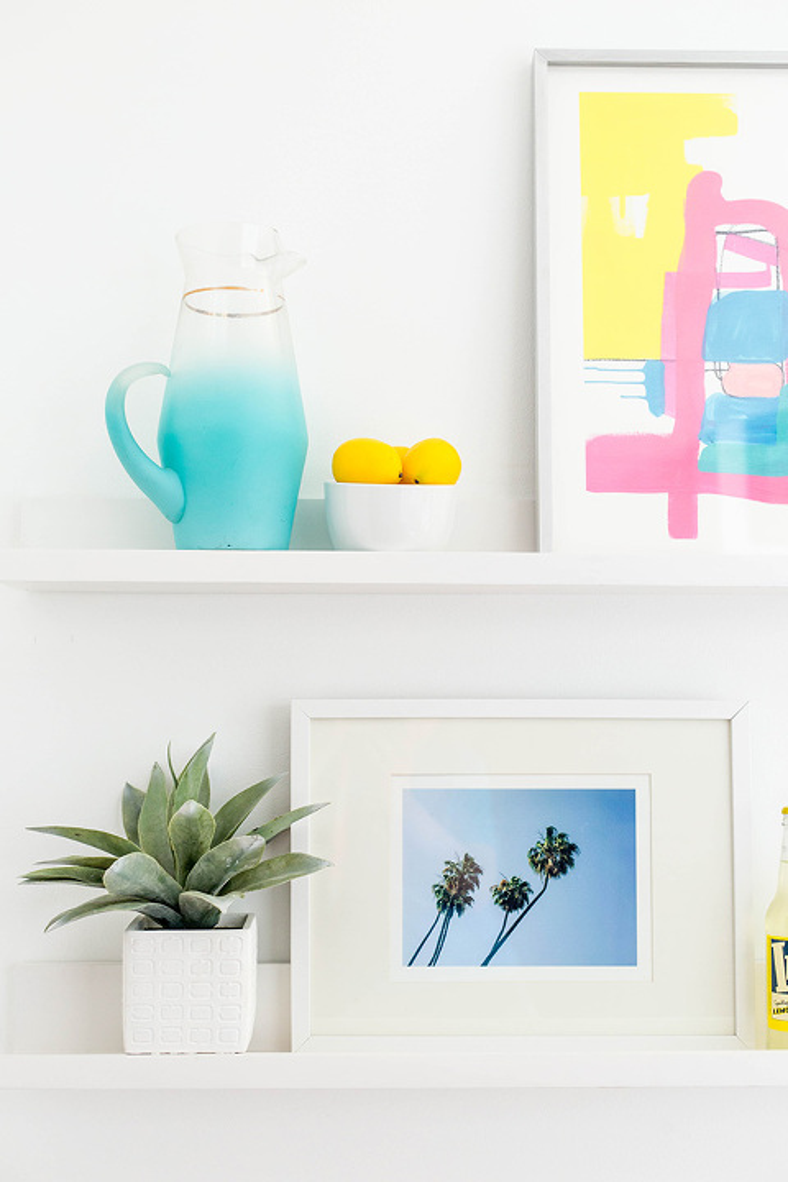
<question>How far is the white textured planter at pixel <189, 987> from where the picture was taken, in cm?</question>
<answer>I'd say 143.6 cm.</answer>
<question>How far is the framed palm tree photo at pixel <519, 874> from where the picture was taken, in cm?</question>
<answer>I'd say 155.1 cm.</answer>
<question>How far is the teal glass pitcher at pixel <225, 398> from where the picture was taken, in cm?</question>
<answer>I'd say 144.1 cm.</answer>
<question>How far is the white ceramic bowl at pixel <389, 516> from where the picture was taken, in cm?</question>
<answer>I'd say 144.9 cm.</answer>
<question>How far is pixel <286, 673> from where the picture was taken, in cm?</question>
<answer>I'd say 157.1 cm.</answer>
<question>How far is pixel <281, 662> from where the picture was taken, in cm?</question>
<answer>I'd say 157.2 cm.</answer>
